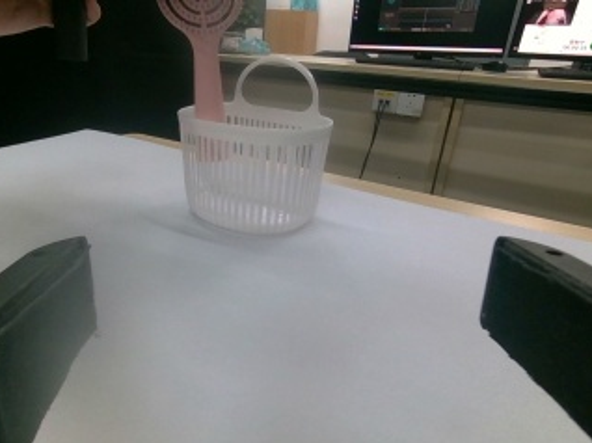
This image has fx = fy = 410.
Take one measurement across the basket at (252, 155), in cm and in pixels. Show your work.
Physical span ≈ 12.8 cm
Opposite edges: (182, 153), (328, 139)
Span in the image = √((328 - 182)² + (153 - 139)²) = 147 px
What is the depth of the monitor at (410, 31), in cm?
152.9
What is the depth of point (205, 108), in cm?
36.2
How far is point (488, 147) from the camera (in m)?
1.34
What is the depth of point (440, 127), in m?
1.38
